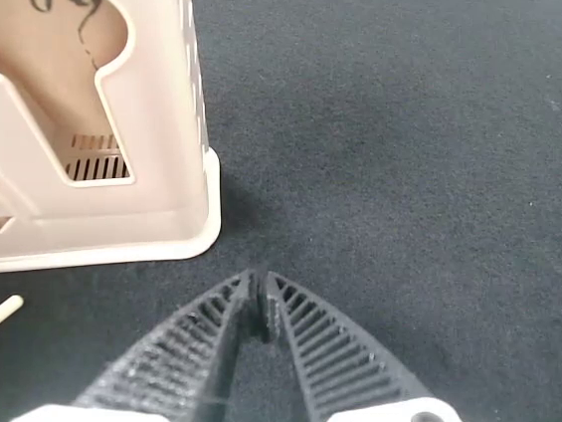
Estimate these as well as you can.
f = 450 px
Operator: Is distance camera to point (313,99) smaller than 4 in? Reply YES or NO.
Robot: NO
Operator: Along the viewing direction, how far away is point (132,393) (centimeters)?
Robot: Roughly 8.4 cm from the viewpoint.
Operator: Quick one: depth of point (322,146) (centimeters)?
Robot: 24.8 cm from the camera.
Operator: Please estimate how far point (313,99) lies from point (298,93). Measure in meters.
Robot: roughly 0.010 m
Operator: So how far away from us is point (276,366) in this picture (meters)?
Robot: I'd estimate 0.182 m.
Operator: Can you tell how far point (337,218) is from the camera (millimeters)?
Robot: About 222 mm.
